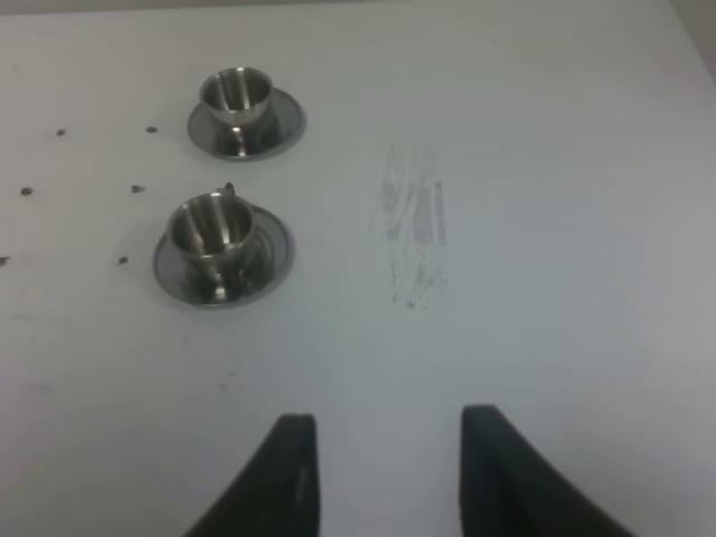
depth excess of the spot at [178, 52] over the spot at [530, 501] = 0.560 m
depth to the spot at [284, 345] = 0.427 m
the spot at [69, 37] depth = 0.666 m
